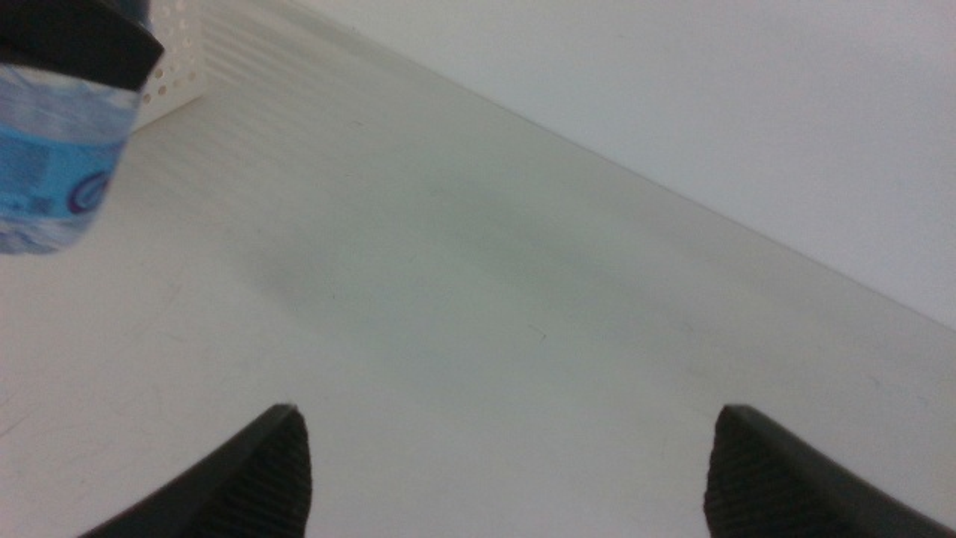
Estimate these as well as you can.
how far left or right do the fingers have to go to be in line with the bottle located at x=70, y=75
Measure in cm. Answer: left by 14.6
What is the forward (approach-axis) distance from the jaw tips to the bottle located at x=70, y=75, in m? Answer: 0.139
